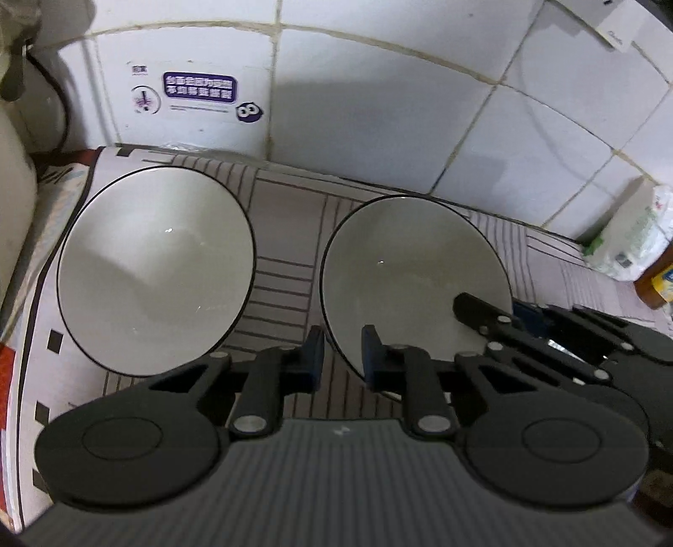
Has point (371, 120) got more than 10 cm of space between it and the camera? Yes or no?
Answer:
Yes.
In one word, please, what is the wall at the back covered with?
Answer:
Tiles
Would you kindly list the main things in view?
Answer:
Two dark-rimmed white dishes, black grippers, patterned mat, tiled wall, stickers, white packet
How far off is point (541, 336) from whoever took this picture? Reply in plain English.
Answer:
It's 15.2 cm away.
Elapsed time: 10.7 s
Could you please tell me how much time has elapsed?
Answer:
The elapsed time is 10.7 seconds.
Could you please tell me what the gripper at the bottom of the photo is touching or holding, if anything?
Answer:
The gripper's jaws are at the near edge of the right-hand one of two round white dishes, but it isn't clear whether they are gripping it.
